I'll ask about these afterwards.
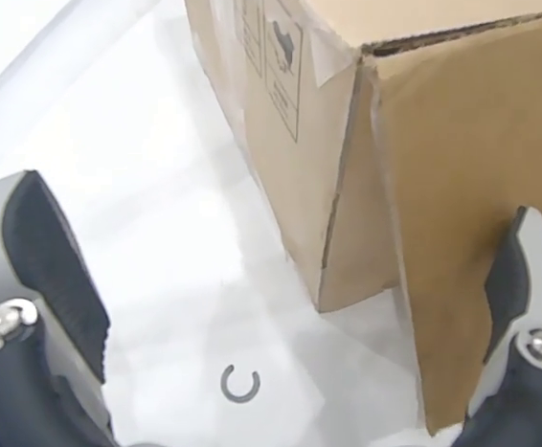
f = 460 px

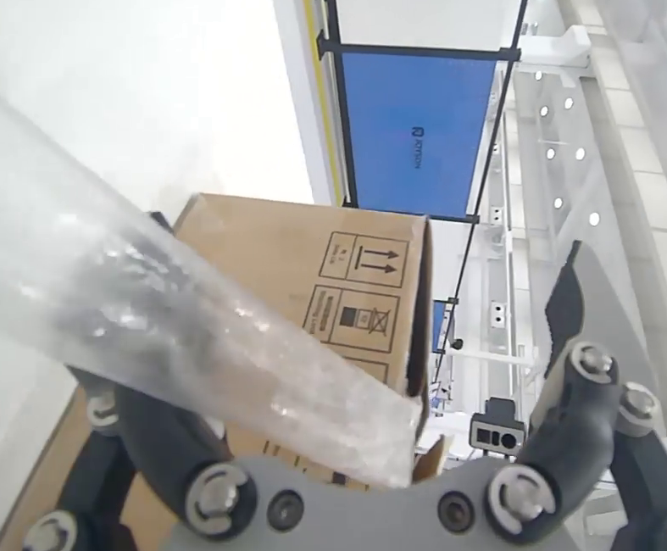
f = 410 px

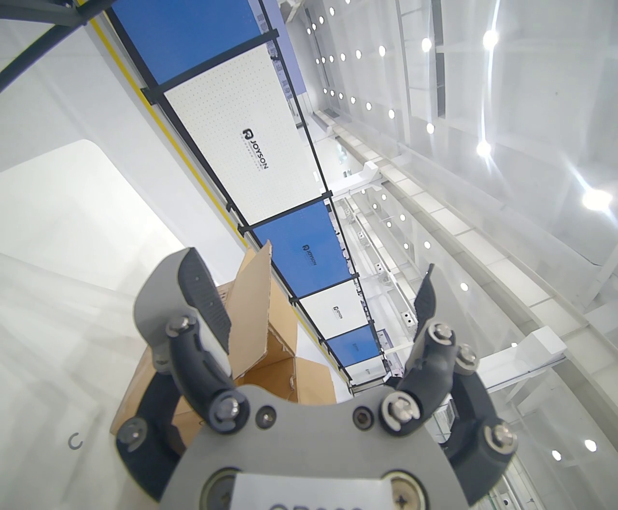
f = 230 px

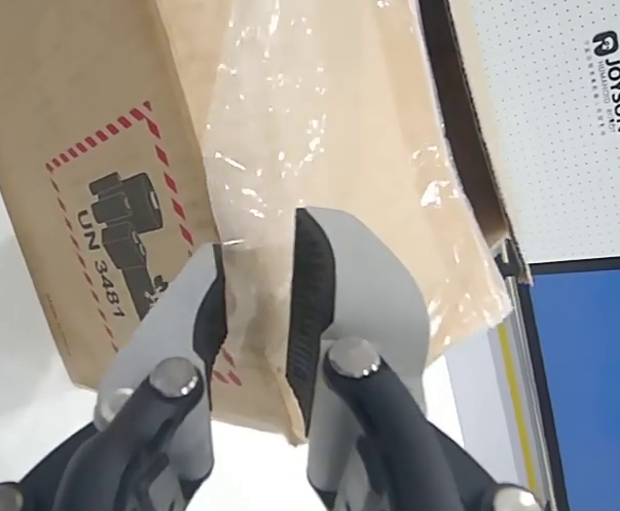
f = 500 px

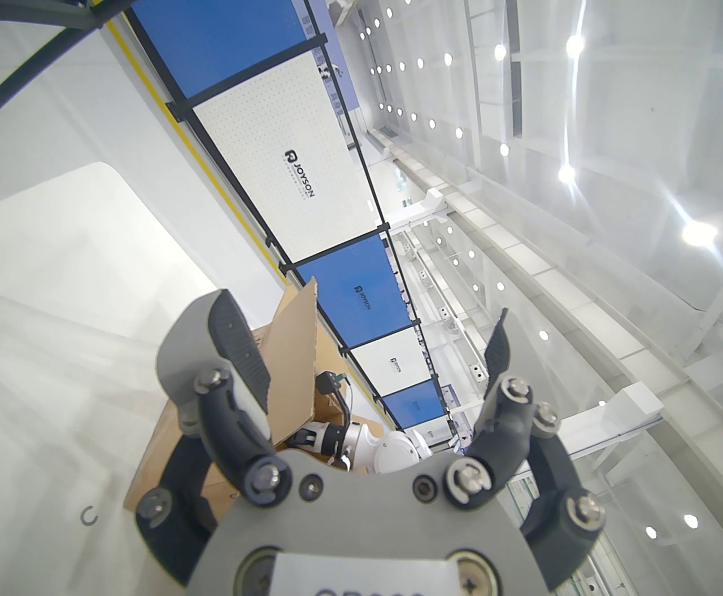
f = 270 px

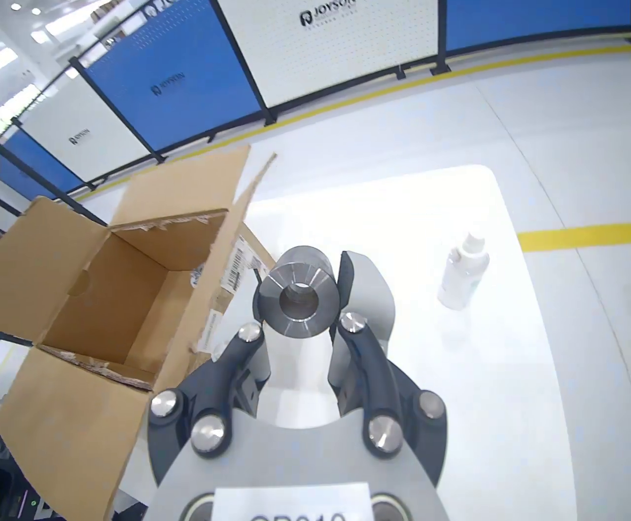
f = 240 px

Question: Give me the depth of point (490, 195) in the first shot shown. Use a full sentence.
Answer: The scene depth at point (490, 195) in the first shot shown is 12.4 cm.

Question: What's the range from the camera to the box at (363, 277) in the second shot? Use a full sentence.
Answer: The box at (363, 277) in the second shot lies at roughly 23.4 cm from the camera.

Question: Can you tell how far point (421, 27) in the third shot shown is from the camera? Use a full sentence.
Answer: Point (421, 27) in the third shot shown lies at roughly 378.0 cm from the camera.

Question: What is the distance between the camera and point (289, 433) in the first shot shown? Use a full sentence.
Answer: In camera coordinates, point (289, 433) in the first shot shown has a depth of 21.4 cm.

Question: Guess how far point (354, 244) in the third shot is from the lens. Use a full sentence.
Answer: From where the picture was taken, point (354, 244) in the third shot is about 737.7 cm away.

